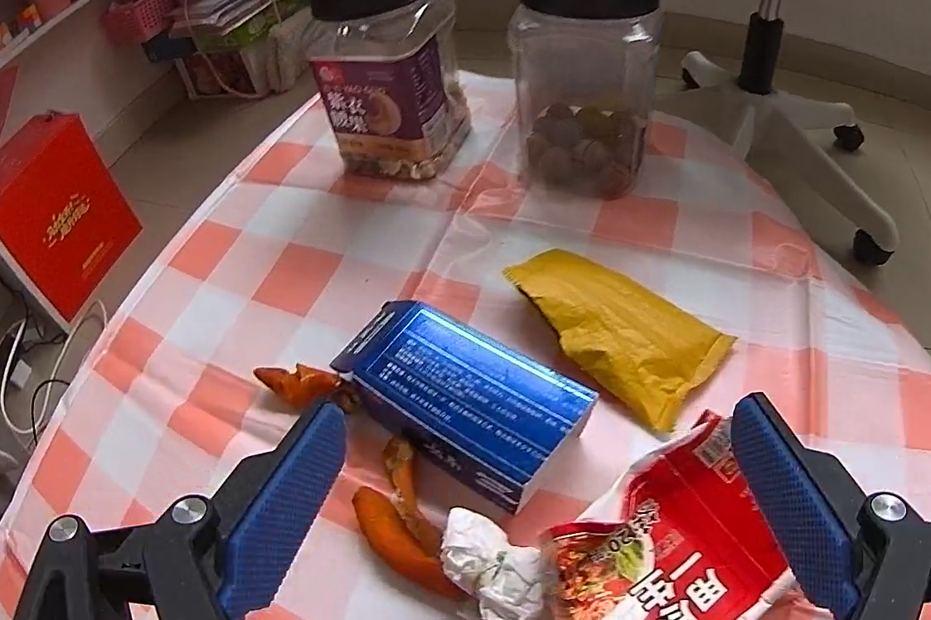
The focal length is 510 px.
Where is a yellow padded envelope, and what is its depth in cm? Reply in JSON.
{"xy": [623, 339], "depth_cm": 27.4}
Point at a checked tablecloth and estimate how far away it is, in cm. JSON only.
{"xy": [417, 247], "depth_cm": 35.0}
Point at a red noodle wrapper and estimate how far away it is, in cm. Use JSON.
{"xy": [666, 579], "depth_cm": 17.1}
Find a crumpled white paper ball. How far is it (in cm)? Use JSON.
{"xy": [496, 579], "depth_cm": 18.4}
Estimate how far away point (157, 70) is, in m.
1.06
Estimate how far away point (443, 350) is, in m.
0.25
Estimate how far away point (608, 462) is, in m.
0.25
